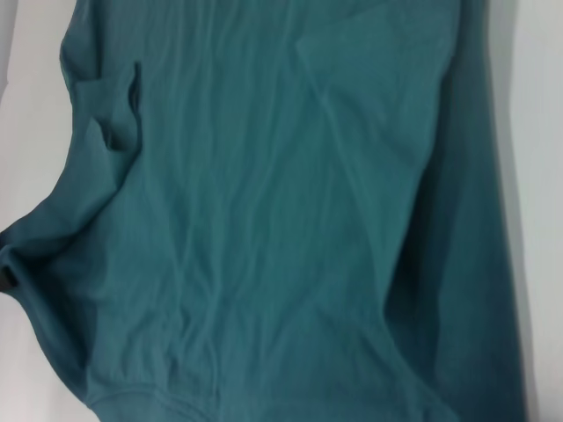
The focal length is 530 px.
(1) How far off is the spot at column 288, row 396 from whoever took this picture? (in cm)
Solution: around 26.9 cm
(2) Is it the spot at column 18, row 335 or the spot at column 85, row 353 that's closer to the camera?
Solution: the spot at column 85, row 353
(3) What's the range from the camera to the spot at column 212, row 32? (in cm)
Solution: around 39.1 cm
(4) The spot at column 156, row 318 is how far from the camera? (in cm)
Solution: around 37.6 cm
(5) What's the camera's distance to the spot at column 53, row 162? (in cm)
Solution: around 62.1 cm
